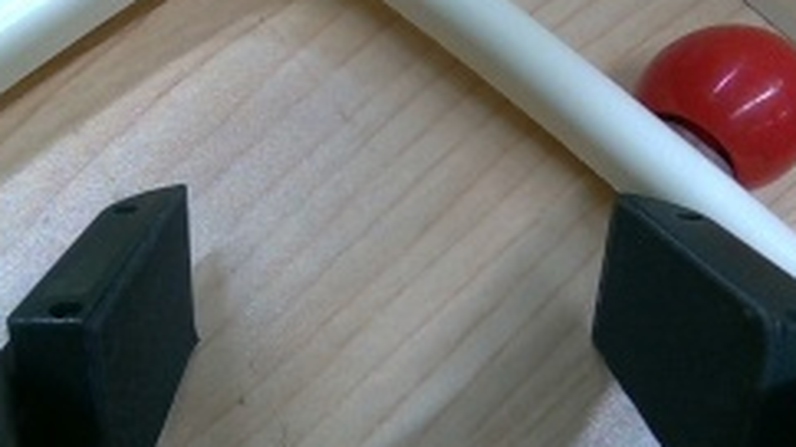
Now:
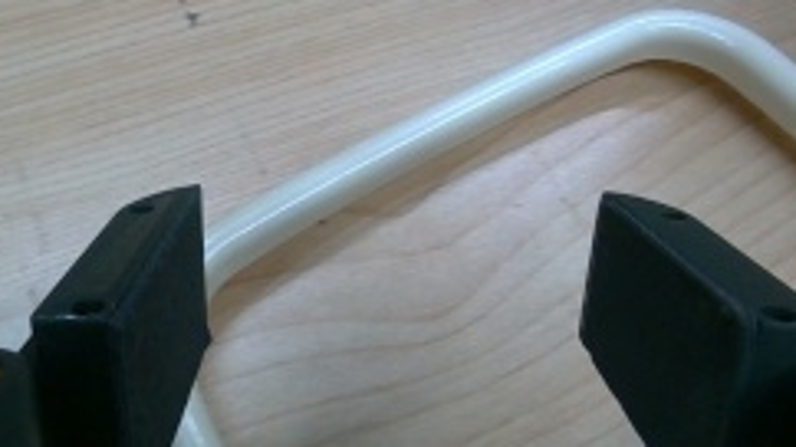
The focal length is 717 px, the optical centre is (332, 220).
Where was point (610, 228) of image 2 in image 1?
on the gripper
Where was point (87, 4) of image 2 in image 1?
out of view
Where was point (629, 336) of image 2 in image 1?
on the gripper
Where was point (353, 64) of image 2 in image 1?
out of view
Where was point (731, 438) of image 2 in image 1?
on the gripper
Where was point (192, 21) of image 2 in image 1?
out of view
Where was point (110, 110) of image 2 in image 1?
out of view
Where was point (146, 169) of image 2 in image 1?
out of view
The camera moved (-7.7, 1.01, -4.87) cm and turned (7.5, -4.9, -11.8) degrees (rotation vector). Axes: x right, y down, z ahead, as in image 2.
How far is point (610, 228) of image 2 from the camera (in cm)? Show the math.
In image 1: it moves with the camera, so can't triangulate
Depth ≈ 8.5 cm
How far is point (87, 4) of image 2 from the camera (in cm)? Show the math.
In image 1: out of view, so can't triangulate
Depth ≈ 18.5 cm
